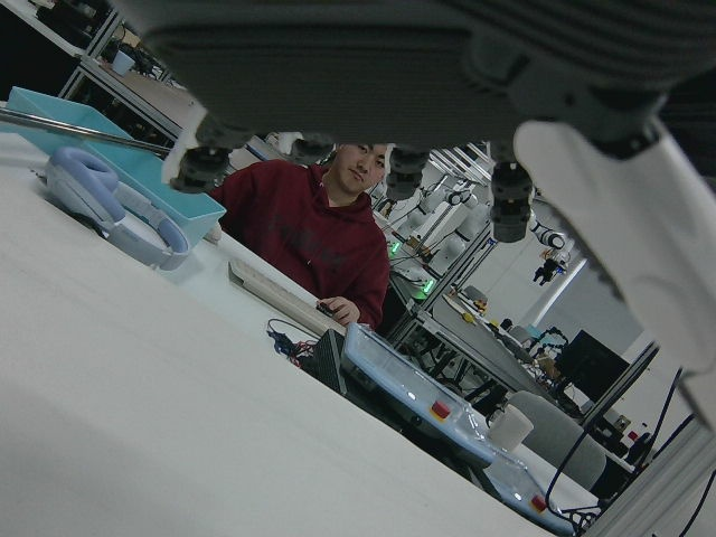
> From the camera's point of view, is the seated person @ column 318, row 241 or the surface at column 41, row 298 farther away?
A. the seated person @ column 318, row 241
B. the surface at column 41, row 298
A
> From the camera, how far is the surface at column 255, row 358?
A. 0.340 meters
B. 0.660 meters
B
> i need the depth for the surface at column 177, row 57
A. 0.186 meters
B. 0.380 meters
C. 0.774 meters
D. 0.091 meters
D
> Length of the straight line joining the seated person @ column 318, row 241 and the surface at column 36, row 414?
A. 1.625 meters
B. 3.286 meters
C. 2.311 meters
D. 1.143 meters
D
> What's the distance to the surface at column 254, row 305 from the camera position?
A. 2.732 meters
B. 1.699 meters
C. 1.057 meters
C
